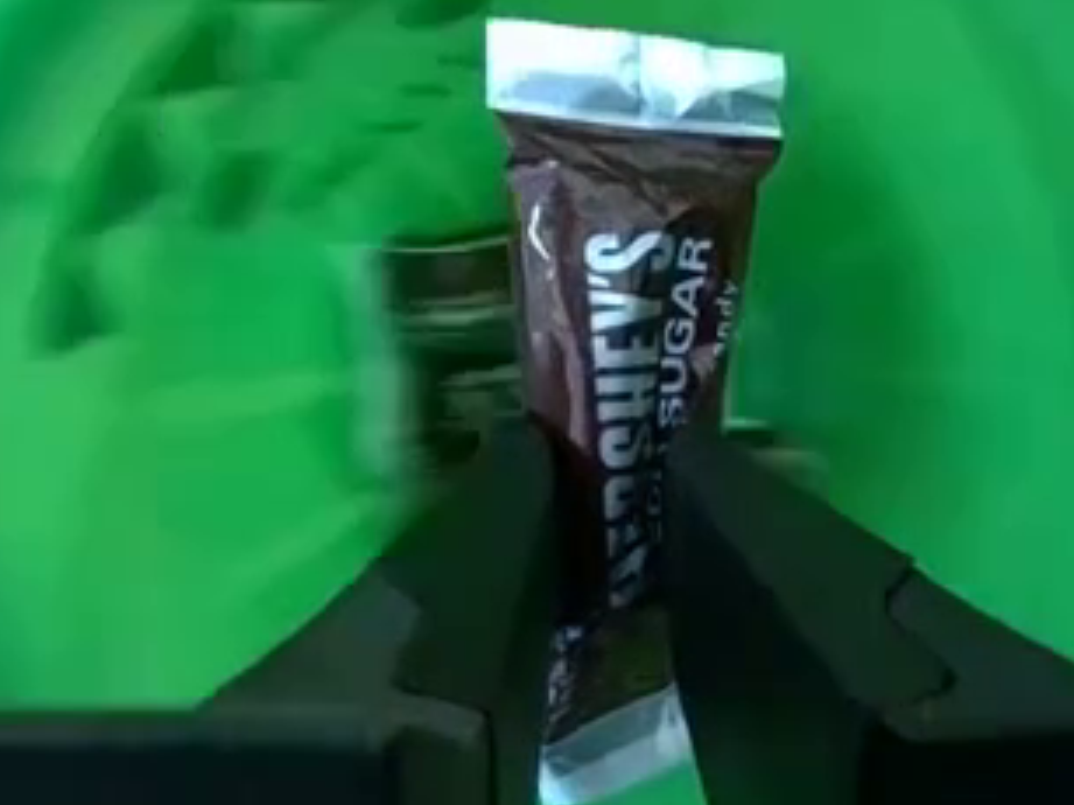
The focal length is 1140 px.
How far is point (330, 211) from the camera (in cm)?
21.4
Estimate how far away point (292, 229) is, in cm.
20.6
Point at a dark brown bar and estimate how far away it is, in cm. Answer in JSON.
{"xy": [627, 386], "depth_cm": 10.4}
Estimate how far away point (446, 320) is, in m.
0.228
